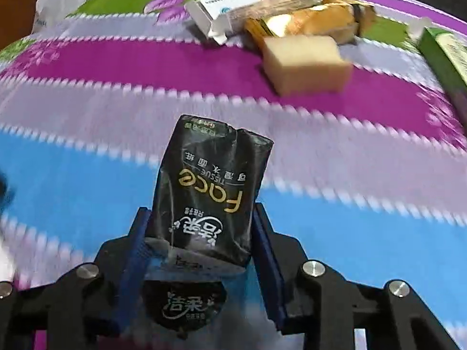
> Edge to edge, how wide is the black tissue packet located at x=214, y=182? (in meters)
The true width of the black tissue packet located at x=214, y=182 is 0.039 m.
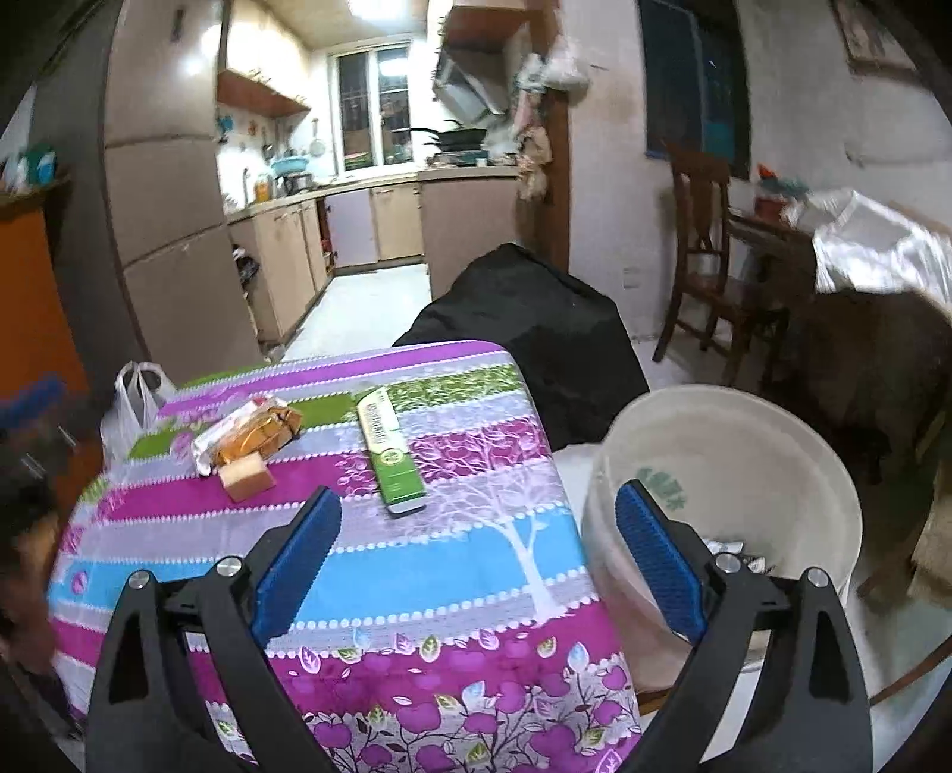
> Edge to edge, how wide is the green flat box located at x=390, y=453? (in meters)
The true width of the green flat box located at x=390, y=453 is 0.036 m.
